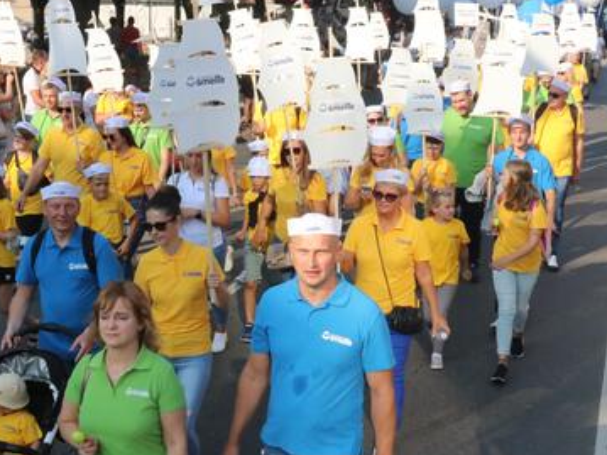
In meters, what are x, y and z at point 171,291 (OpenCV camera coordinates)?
(-0.69, 0.34, 4.99)

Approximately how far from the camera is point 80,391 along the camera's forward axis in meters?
3.70

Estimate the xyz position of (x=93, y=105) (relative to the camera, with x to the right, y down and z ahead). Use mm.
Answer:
(-2499, -1450, 11372)

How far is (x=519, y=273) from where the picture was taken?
719cm

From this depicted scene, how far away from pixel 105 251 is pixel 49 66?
5896 millimetres

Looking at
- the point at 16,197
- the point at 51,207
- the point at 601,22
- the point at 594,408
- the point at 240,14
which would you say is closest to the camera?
the point at 51,207

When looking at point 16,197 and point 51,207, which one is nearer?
point 51,207

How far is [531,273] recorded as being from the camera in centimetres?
721

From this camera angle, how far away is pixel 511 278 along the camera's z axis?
7178 millimetres

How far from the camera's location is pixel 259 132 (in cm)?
1098

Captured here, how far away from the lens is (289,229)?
3.91 metres

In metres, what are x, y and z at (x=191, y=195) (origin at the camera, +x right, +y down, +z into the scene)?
(-0.86, -0.25, 7.37)

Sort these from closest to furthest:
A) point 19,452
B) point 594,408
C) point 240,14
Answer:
1. point 19,452
2. point 594,408
3. point 240,14

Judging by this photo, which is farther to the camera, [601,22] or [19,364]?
[601,22]

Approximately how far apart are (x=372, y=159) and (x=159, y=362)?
440 centimetres

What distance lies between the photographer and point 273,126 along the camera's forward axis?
1020 cm

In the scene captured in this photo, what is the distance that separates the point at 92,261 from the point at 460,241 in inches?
126

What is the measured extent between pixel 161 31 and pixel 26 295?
36679 mm

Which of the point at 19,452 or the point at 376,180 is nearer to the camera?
the point at 19,452

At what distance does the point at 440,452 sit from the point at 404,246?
1344mm

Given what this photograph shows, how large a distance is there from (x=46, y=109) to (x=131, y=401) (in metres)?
7.59

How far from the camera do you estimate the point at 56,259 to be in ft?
17.2

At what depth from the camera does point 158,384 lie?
3.56 meters
